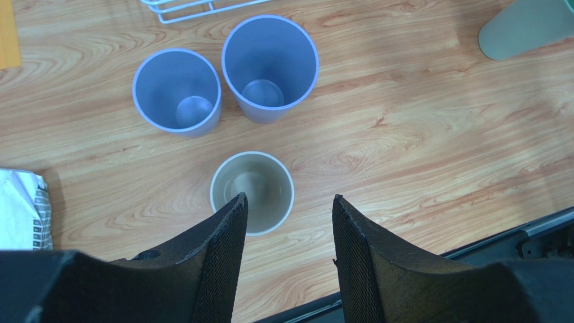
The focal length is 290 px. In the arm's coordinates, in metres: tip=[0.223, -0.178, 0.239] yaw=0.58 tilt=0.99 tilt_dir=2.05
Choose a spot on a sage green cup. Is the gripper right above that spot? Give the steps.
Sage green cup: pixel (532, 24)
Spot straight below the gripper: (262, 197)
Offset right in the picture ≈ 0.324 m
Offset up in the picture ≈ 0.218 m
Picture right, in the arm's axes = (cos(yaw), sin(yaw)) = (cos(0.58), sin(0.58)) = (0.836, 0.548)
Picture up, in the arm's axes = (-sin(yaw), cos(yaw)) = (-0.548, 0.836)
Move = offset right · picture right + offset up · picture up = 0.324 · (0.836, 0.548) + 0.218 · (-0.548, 0.836) = (0.151, 0.360) m
New position = tip + move = (0.223, -0.178) + (0.151, 0.360) = (0.374, 0.182) m
Length of the move = √(0.151² + 0.360²) = 0.390 m
Lined up (within 0.02 m)? 0.390 ≥ 0.02, so no
